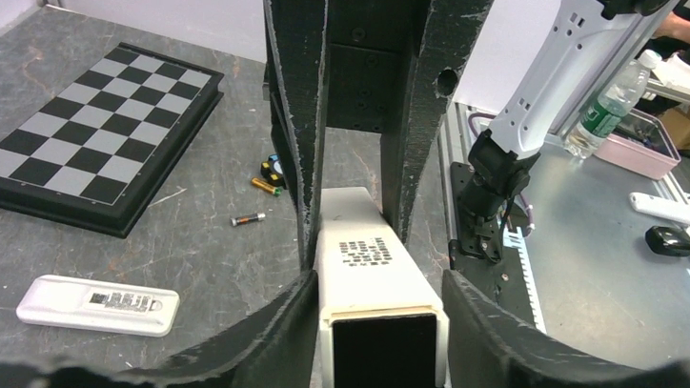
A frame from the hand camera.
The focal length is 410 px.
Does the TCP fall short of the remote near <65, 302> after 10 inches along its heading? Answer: No.
